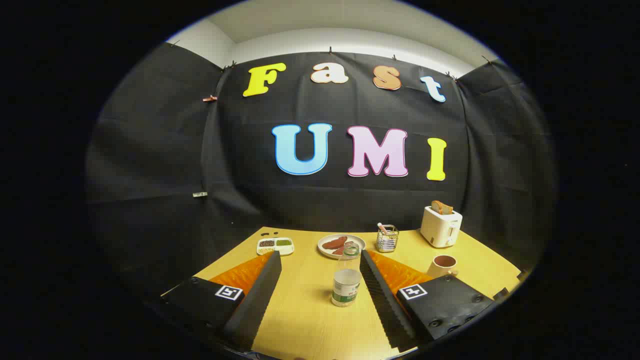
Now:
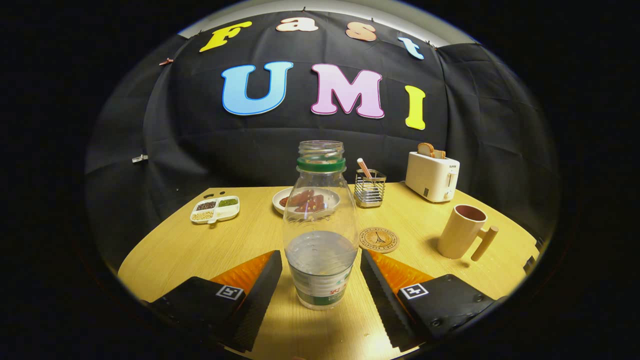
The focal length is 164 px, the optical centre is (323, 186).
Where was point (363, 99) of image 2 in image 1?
[390, 160]
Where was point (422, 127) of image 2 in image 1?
[442, 178]
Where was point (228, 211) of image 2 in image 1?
[285, 250]
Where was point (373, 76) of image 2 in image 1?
[399, 134]
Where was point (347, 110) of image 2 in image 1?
[376, 171]
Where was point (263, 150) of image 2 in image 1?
[310, 203]
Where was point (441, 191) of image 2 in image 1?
[443, 240]
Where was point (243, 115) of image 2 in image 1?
[295, 174]
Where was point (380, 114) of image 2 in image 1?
[404, 172]
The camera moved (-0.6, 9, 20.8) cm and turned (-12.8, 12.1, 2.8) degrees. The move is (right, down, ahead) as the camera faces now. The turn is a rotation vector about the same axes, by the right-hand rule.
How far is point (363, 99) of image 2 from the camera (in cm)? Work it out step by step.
Match in image 1: (390, 160)
Lens distortion: too large to triangulate
Depth ≈ 65.1 cm
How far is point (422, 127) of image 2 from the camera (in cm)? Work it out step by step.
Match in image 1: (442, 178)
Lens distortion: too large to triangulate
Depth ≈ 78.9 cm
